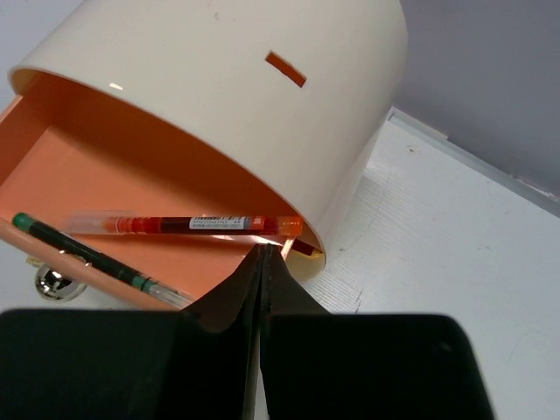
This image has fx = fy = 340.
| point x=346, y=125 z distance from camera | 193 mm |
| range to point x=45, y=14 | 510 mm |
| true distance point x=45, y=14 to point x=542, y=352 | 778 mm |
| larger camera distance point x=43, y=78 or point x=542, y=352 | point x=542, y=352 |
| which farther point x=287, y=277 vs point x=135, y=358 | point x=287, y=277 |
| point x=147, y=21 depth value | 160 mm |
| spatial distance point x=346, y=125 to point x=135, y=358 | 181 mm |
